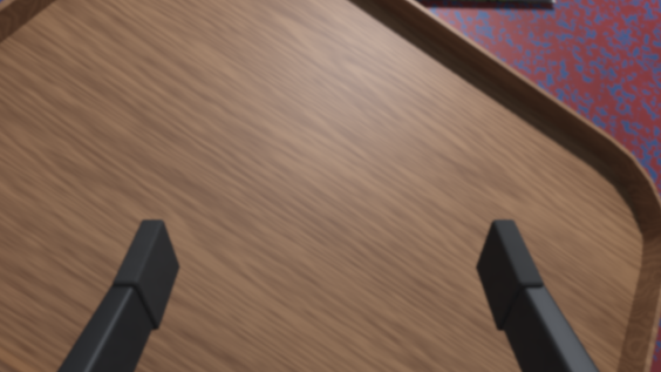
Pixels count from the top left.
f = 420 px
Of point (614, 36) and the tray at pixel (278, 187), the one nearer the lens is the tray at pixel (278, 187).
The estimated distance from point (653, 169) to the tray at pixel (278, 187) is 22.4 cm.
The distance from the camera to point (533, 65) comes out to 25.3 cm.
The camera is separated from point (90, 141) by 16.9 cm.
Given point (648, 130) and point (129, 28), the farther one from the lens is point (648, 130).
Measured in 3D, the distance from point (501, 175) to point (90, 141) is 19.1 cm.
The estimated depth of point (653, 169) from the camera is 25.1 cm.
Between point (614, 36) and point (648, 130), the distance is 6.9 cm.
